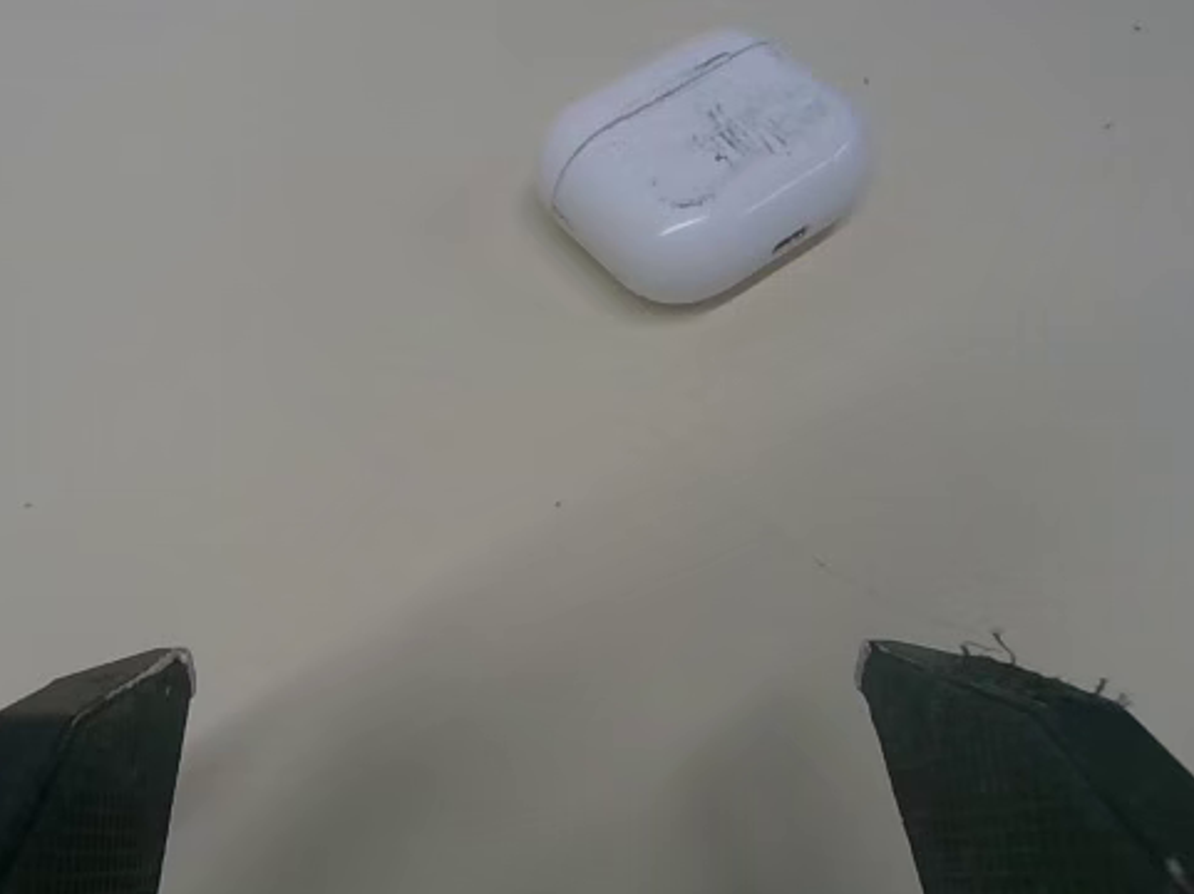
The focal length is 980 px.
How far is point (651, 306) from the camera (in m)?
0.162
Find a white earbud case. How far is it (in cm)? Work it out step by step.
Location: (711, 160)
Endpoints: (579, 240), (830, 90)
Span in the image = √((830 - 579)² + (240 - 90)²) = 292 px
Physical span ≈ 4.6 cm
Depth = focal length · physical span / span in the image = 980 · 4.6 / 292 = 15.4 cm
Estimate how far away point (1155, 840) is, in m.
0.062
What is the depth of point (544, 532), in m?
0.144
